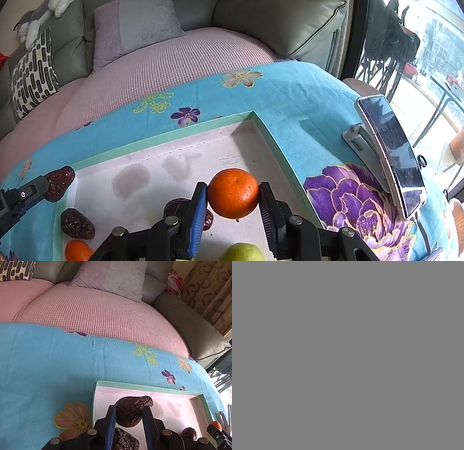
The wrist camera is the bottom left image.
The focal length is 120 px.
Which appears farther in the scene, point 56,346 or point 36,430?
point 56,346

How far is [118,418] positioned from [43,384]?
13.3 cm

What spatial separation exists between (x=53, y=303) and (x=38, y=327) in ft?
0.501

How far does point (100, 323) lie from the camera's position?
372 millimetres

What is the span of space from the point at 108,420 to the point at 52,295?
48.8 cm

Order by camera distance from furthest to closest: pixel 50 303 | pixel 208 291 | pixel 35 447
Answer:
pixel 208 291
pixel 50 303
pixel 35 447

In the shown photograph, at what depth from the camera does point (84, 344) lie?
0.882 feet

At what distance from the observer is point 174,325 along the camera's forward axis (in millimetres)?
657

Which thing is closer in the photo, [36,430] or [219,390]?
[36,430]

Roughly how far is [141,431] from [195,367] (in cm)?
39.7

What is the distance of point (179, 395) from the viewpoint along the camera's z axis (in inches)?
9.84

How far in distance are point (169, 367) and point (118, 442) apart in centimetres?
27.6

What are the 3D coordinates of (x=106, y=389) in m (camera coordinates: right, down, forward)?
(-0.016, 0.054, 0.194)

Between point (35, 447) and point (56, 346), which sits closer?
point (35, 447)

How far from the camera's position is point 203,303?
822 mm

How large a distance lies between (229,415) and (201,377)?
0.611 feet

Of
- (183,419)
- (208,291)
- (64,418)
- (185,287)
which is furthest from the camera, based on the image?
(185,287)

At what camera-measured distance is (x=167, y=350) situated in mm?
439

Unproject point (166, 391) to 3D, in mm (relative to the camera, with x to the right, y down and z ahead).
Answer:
(104, 71, 229)

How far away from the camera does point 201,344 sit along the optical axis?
51.0cm

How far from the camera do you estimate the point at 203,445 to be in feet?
0.155

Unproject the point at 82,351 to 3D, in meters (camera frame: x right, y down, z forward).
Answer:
(-0.069, -0.009, 0.253)

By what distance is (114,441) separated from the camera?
0.122 meters
